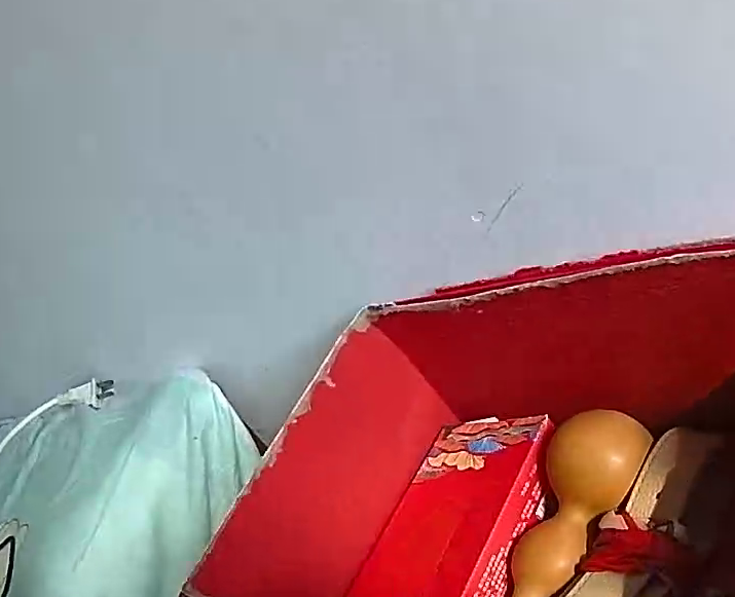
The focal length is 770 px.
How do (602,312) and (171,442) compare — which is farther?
(171,442)

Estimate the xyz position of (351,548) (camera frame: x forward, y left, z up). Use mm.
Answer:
(350, 10, -117)

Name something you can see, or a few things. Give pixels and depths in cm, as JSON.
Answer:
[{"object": "orange gourd", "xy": [567, 507], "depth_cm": 29.9}, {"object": "small red patterned packet", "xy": [450, 542], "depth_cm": 32.6}, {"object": "pale green bag", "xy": [117, 480], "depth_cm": 47.7}]

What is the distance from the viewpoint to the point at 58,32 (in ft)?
1.13

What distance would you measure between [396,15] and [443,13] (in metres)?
0.02

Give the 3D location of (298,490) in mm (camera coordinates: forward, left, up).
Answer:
(339, 32, -85)

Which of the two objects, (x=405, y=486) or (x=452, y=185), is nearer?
(x=452, y=185)

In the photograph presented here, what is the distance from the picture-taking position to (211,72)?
317mm

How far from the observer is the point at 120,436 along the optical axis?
51.7cm

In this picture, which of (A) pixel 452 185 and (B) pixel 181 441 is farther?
(B) pixel 181 441

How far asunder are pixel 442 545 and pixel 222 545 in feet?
0.32

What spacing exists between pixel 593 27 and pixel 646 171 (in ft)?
0.18

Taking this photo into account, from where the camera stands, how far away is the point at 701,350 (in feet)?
0.87

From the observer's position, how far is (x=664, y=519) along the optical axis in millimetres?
272

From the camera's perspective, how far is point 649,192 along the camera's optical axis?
25.7cm

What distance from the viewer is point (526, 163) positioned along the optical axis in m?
0.28

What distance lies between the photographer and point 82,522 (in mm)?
455

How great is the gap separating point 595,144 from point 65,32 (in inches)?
10.06
